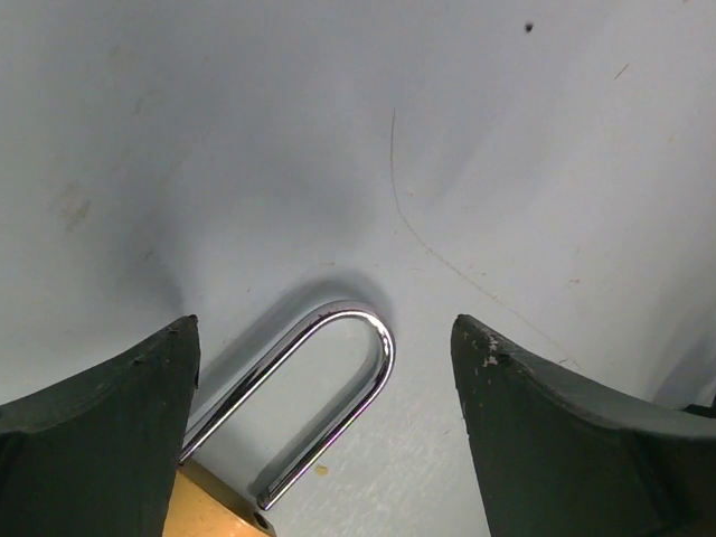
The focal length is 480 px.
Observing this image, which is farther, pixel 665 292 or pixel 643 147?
pixel 665 292

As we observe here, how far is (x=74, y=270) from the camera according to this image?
5.38 inches

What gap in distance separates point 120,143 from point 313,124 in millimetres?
60

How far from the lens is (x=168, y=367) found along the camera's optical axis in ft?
0.379

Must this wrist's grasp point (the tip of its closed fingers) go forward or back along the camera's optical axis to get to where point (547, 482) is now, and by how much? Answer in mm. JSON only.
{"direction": "back", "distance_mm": 63}

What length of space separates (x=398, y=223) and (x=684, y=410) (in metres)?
0.212

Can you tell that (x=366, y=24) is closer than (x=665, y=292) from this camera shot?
Yes

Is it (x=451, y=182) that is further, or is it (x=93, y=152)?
(x=451, y=182)

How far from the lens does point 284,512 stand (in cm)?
18.1

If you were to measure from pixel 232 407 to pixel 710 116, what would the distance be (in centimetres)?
25.6

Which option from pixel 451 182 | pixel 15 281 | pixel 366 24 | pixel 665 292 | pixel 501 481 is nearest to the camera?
pixel 501 481

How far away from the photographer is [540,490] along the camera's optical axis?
8.9 centimetres

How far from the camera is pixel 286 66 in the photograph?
5.95 inches

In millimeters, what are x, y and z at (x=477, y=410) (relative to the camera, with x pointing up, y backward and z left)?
(-36, -125, -30)

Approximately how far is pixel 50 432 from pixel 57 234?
0.085 meters

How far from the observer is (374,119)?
167 mm

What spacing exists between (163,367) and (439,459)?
138mm

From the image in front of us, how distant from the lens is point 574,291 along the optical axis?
0.223 metres

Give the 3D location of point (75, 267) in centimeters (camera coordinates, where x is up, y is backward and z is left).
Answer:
(0.0, -13.7, 8.3)

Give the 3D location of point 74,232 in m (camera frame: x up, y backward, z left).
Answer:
(0.011, -0.135, 0.083)

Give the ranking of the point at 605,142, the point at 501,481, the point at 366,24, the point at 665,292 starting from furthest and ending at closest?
the point at 665,292 > the point at 605,142 > the point at 366,24 > the point at 501,481

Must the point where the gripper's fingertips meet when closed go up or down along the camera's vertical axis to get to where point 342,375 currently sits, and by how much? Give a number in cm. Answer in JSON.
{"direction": "down", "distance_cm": 2.1}

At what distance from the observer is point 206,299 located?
15.4 cm

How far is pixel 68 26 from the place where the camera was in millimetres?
125

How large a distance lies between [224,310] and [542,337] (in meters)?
0.142

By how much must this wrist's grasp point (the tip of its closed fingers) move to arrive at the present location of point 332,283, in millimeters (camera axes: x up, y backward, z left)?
(14, -23, -1)

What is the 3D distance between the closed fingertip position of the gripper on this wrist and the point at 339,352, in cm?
3.2
